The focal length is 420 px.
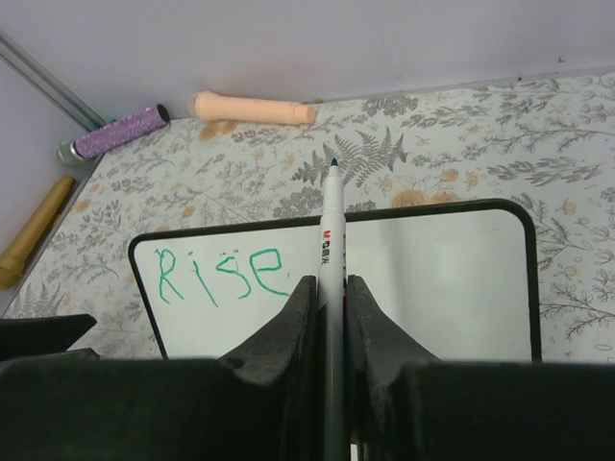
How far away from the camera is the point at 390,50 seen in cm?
53.0

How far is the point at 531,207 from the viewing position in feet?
1.310

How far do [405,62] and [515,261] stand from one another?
1.284 feet

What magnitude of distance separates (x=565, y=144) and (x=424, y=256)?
283mm

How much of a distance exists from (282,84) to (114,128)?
33.7 centimetres

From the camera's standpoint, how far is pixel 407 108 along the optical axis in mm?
544

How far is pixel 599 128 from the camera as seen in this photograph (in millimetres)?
414

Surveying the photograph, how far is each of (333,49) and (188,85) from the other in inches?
10.69

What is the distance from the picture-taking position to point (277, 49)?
22.85 inches

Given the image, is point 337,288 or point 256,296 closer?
point 337,288

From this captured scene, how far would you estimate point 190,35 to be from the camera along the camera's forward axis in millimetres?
600

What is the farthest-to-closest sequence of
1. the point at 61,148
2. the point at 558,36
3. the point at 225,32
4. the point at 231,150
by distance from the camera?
1. the point at 61,148
2. the point at 231,150
3. the point at 225,32
4. the point at 558,36

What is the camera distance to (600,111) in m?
0.423

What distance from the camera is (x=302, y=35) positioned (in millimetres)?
547

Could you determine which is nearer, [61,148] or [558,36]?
[558,36]

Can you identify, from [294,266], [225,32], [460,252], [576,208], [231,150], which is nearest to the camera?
[460,252]

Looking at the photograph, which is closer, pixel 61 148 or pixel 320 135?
pixel 320 135

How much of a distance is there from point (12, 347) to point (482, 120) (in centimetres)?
53.7

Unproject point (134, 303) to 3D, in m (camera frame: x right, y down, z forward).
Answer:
(-0.227, 0.097, 0.559)

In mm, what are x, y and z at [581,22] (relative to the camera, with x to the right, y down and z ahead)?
(295, -224, 427)

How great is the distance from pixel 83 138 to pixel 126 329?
421 mm

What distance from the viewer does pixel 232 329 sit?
1.079ft

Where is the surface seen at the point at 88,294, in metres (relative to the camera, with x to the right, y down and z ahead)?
(-0.309, 0.091, 0.606)
